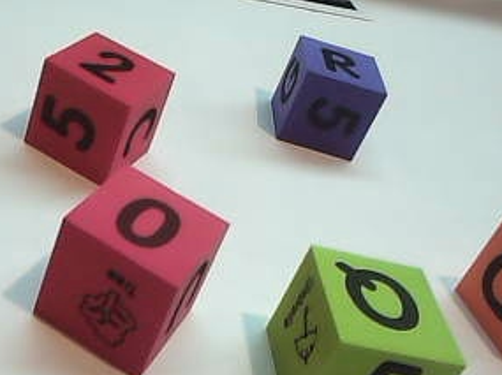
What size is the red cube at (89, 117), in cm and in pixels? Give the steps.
Physical size: about 6.6 cm
Opposite edges: (67, 163), (124, 48)
Size in pixels = sqrt((124 - 67)^2 + (163 - 48)^2) = 128 px
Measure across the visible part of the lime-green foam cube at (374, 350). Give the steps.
Physical size: about 7.9 cm
Opposite edges: (269, 328), (462, 370)
Size in pixels = sqrt((462 - 269)^2 + (370 - 328)^2) = 198 px
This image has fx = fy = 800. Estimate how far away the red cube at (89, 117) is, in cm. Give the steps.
Distance = focal length * physical size / size in pixels = 800 * 6.6 / 128 = 41.2 cm
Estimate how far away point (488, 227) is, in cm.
47.7
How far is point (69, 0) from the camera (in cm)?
56.9
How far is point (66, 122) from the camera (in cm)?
39.3
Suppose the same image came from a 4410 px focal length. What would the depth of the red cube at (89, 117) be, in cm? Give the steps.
Distance = focal length * physical size / size in pixels = 4410 * 6.6 / 128 = 227.4 cm
